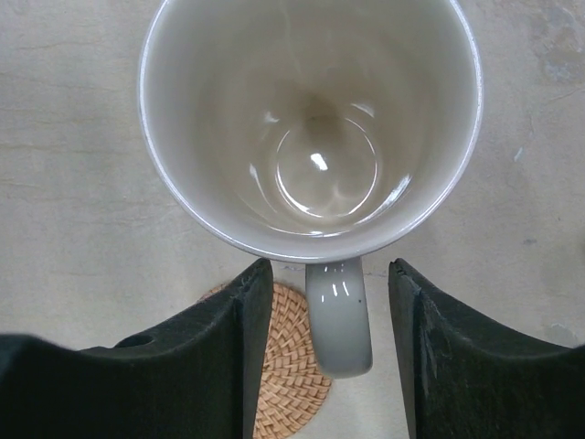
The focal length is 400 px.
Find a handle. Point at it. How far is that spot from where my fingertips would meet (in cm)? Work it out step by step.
Where the fingertips would meet: pixel (330, 266), depth ≈ 15.0 cm
Handle: pixel (338, 315), depth ≈ 11.8 cm
Ahead = object depth - fingertip depth = 11.8 - 15.0 = -3.2 cm
Right of the fingertips ≈ 0.3 cm
Down from the fingertips ≈ 1.1 cm
Total distance = sqrt(ahead^2 + right^2 + down^2) = sqrt((-3.2)^2 + 0.3^2 + 1.1^2) = 3.4 cm
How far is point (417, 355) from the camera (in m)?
0.096
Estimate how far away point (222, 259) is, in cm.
24.2
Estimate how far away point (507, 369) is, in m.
0.047
